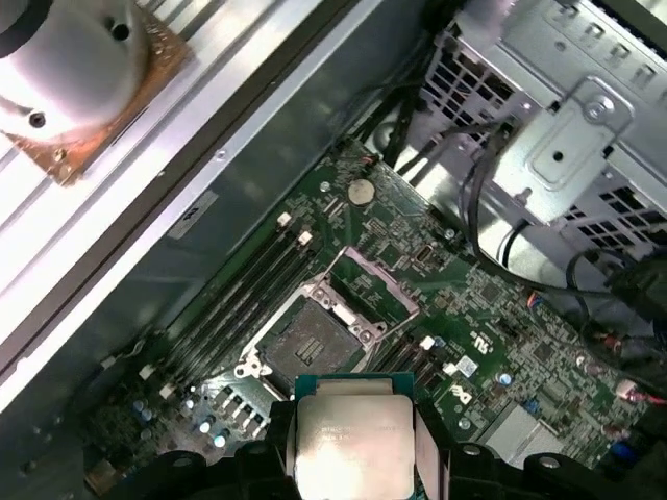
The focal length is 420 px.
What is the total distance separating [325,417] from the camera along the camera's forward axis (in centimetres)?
14.9

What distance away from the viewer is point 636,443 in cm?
29.2

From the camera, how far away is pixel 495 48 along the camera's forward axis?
241 millimetres

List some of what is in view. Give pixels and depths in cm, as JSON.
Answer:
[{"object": "cpu cover", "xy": [377, 270], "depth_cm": 31.2}]

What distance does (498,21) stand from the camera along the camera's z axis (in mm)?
241

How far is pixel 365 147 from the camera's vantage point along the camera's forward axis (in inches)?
12.61

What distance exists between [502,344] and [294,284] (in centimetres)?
16.2

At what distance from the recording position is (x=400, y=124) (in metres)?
0.328

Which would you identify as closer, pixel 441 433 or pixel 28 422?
pixel 441 433

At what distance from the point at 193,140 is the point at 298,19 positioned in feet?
0.776

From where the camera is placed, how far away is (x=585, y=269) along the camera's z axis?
1.066 feet

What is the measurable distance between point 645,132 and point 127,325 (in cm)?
32.7

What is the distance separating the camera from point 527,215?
23.7 cm

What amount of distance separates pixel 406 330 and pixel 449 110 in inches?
6.75

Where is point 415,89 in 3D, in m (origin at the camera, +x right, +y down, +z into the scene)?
(0.066, -0.129, 0.322)

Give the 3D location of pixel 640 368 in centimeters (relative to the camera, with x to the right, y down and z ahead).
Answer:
(22.8, 8.4, 30.1)

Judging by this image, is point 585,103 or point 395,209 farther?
point 395,209

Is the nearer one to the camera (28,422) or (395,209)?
(28,422)
